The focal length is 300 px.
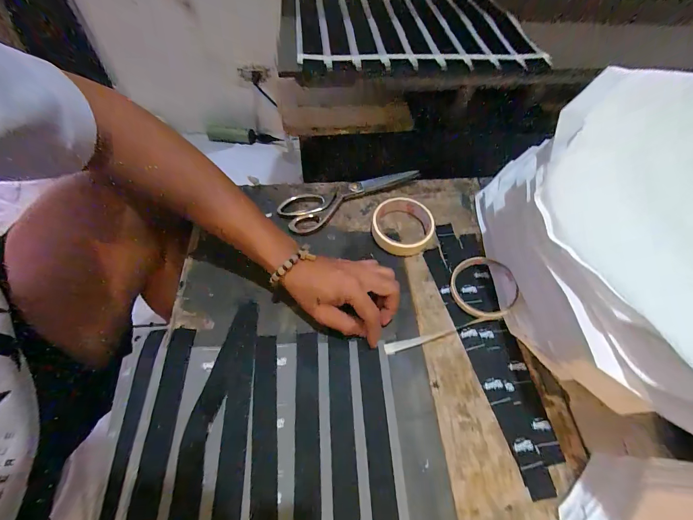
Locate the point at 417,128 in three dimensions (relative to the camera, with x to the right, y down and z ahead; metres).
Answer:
(0.122, -0.224, 0.506)

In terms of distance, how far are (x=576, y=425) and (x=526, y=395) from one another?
56mm

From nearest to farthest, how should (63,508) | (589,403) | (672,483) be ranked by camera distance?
(672,483), (589,403), (63,508)

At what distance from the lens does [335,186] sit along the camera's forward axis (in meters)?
0.477

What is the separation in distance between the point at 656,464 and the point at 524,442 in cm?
11.4

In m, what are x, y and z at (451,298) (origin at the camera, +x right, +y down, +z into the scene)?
(0.142, 0.053, 0.404)

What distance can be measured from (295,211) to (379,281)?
0.592 ft

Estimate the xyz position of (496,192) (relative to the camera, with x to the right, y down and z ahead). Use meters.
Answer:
(0.231, -0.104, 0.458)

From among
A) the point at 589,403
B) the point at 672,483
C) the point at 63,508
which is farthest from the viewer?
the point at 63,508

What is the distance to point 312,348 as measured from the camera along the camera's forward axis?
0.361m

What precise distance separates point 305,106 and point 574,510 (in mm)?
589

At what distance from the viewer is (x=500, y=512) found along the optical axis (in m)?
0.290

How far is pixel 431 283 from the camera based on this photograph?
415 millimetres

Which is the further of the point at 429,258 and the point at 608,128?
the point at 429,258

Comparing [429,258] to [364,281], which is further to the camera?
[429,258]

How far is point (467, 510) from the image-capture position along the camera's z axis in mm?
291

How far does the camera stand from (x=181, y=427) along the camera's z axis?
313 mm

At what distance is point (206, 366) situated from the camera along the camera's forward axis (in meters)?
0.336

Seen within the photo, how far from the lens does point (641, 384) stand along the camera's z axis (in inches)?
9.30

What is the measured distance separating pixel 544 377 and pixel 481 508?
159mm

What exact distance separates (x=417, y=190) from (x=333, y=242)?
17.4 cm

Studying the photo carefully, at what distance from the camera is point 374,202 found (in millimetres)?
478

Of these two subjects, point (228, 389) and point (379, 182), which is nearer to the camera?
point (228, 389)
